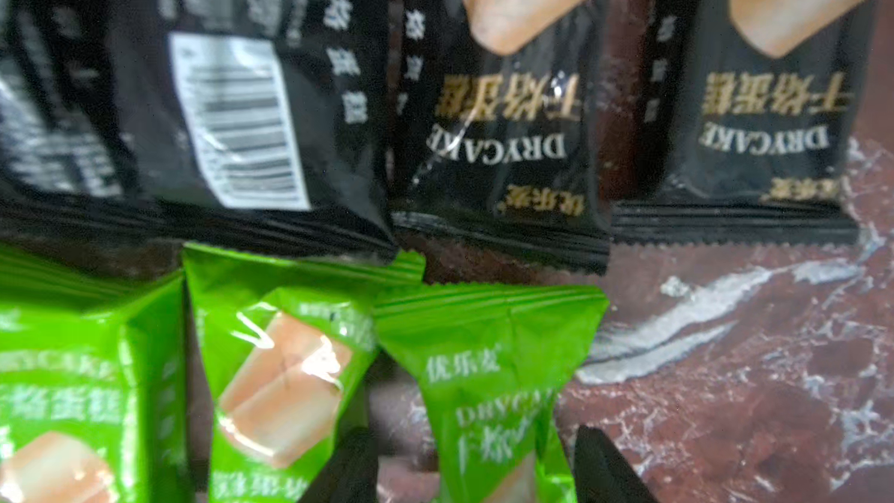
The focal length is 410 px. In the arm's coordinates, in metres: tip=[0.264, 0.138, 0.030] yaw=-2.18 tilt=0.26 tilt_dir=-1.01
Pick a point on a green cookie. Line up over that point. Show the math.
Green cookie: pixel (487, 362)
Spot straight below the gripper: (476, 448)
Offset right in the image ≈ 0.001 m
Offset up in the image ≈ 0.024 m
Image right, in the arm's axes = (cos(yaw), sin(yaw)) = (cos(-2.18), sin(-2.18)) = (-0.572, -0.820)
Image up, in the arm's axes = (-sin(yaw), cos(yaw)) = (0.820, -0.572)
Move = offset right × image right + offset up × image up = 0.001 × (-0.572, -0.820) + 0.024 × (0.820, -0.572) = (0.019, -0.015) m
Goal = tip + move = (0.264, 0.138) + (0.019, -0.015) = (0.283, 0.123) m
Distance to move = √(0.019² + (-0.015)²) = 0.024 m
Lined up to begin with (within 0.02 m)? 0.024 ≥ 0.02, so no
